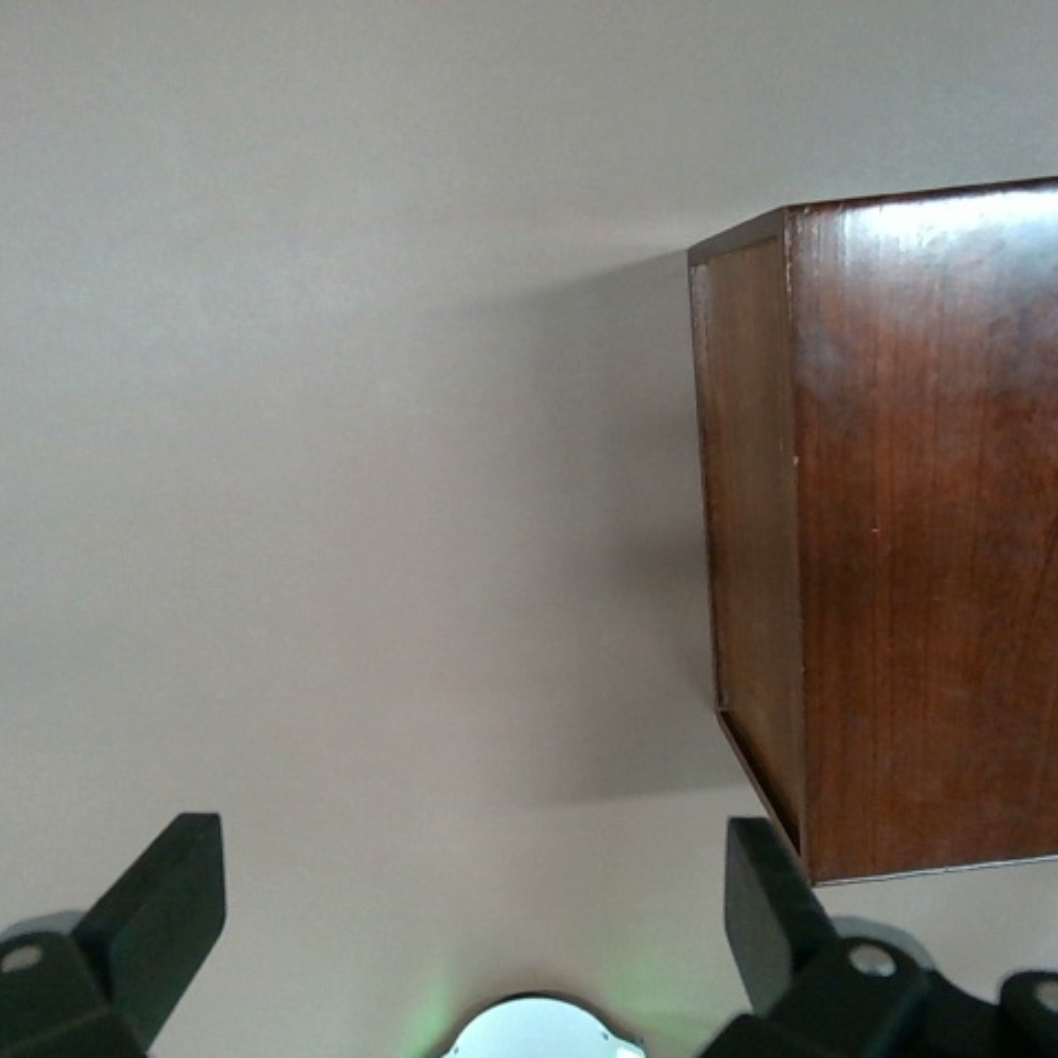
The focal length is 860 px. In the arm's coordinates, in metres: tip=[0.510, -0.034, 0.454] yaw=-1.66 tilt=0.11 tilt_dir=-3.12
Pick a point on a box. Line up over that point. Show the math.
Box: pixel (981, 516)
Where the gripper would land: (504, 497)
Error right in the picture ≈ 0.231 m
Error up in the picture ≈ 0.018 m (measured in the arm's xy plane; from this camera angle, the point appears below the landing spot)
Picture right, in the arm's axes = (cos(yaw), sin(yaw)) = (cos(-1.66), sin(-1.66)) = (-0.089, -0.996)
Picture up, in the arm's axes = (-sin(yaw), cos(yaw)) = (0.996, -0.089)
Move = error right · picture right + error up · picture up = 0.231 · (-0.089, -0.996) + 0.018 · (0.996, -0.089) = (-0.003, -0.232) m
New position = tip + move = (0.510, -0.034) + (-0.003, -0.232) = (0.507, -0.266) m
Length of the move = √((-0.003)² + (-0.232)²) = 0.232 m
Lined up already (within 0.02 m)? 0.232 ≥ 0.02, so no
